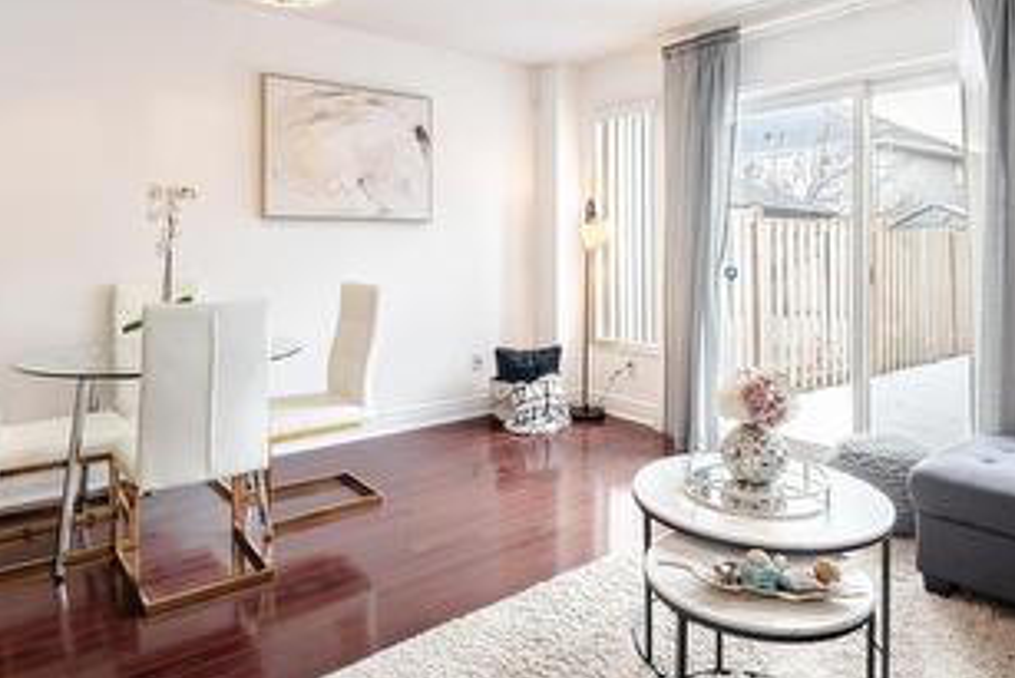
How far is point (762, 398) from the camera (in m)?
2.003
